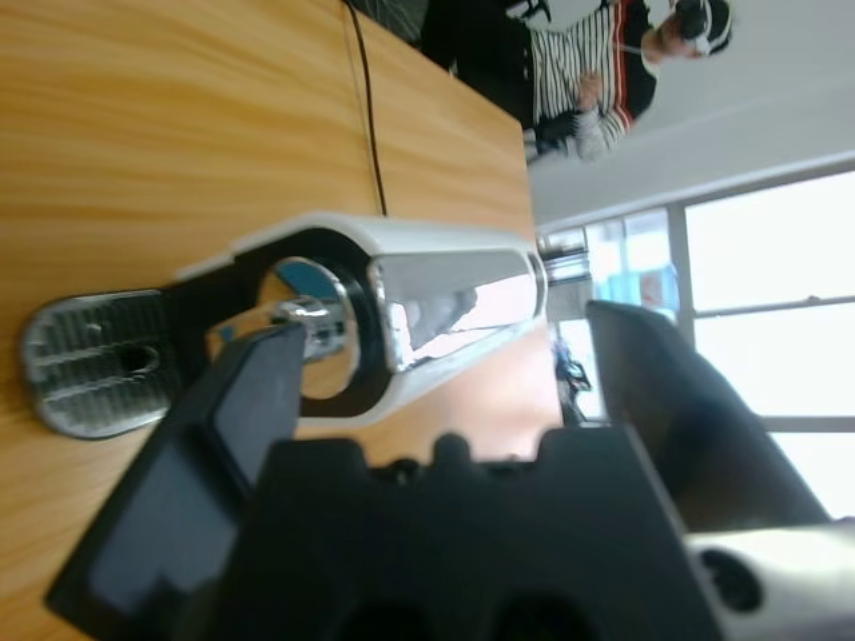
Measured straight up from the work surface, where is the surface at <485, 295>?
approx. 21.8 centimetres
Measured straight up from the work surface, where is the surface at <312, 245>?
approx. 17.0 centimetres
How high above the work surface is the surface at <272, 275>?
approx. 14.1 centimetres
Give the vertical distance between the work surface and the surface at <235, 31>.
approx. 0.0 centimetres
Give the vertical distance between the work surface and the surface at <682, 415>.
approx. 31.3 centimetres
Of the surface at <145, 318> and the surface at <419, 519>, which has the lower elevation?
the surface at <145, 318>
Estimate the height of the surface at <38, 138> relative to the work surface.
approx. 0.0 centimetres
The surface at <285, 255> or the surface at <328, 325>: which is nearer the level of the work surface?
the surface at <285, 255>
